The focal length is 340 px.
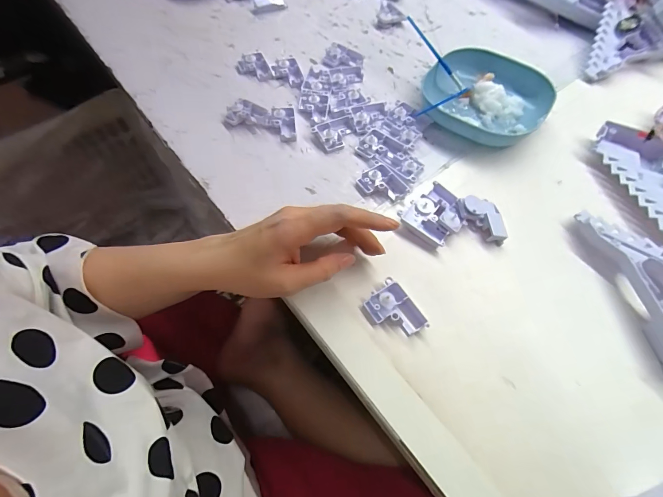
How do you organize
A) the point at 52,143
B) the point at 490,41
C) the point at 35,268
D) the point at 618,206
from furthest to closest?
the point at 52,143 > the point at 490,41 > the point at 618,206 > the point at 35,268

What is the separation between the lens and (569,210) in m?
0.357

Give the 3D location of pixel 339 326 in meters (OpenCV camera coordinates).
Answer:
(0.007, 0.066, 0.289)

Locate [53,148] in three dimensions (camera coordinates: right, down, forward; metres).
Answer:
(-0.701, -0.253, 0.862)

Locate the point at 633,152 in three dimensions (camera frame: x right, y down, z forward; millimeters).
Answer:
(332, -106, 375)

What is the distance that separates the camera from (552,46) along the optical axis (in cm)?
50.0

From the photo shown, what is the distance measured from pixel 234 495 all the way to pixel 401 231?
0.297 m

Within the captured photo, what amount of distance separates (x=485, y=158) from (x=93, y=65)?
1.074m

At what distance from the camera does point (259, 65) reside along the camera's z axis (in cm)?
44.1

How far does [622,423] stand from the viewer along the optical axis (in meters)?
0.265

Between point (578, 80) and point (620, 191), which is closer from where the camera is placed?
point (620, 191)

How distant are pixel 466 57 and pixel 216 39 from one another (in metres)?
0.338

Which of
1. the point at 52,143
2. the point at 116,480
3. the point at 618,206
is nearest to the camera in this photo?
the point at 116,480

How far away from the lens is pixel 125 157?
1.006 m

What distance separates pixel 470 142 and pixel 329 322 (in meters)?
0.268

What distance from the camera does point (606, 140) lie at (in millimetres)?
386

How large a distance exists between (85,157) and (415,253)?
0.982m

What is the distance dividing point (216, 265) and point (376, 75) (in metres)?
0.331

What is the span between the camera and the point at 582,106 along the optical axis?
448 millimetres

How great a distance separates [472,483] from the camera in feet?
0.784

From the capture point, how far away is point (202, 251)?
291 mm

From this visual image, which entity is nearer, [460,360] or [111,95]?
[460,360]

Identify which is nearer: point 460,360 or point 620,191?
point 460,360
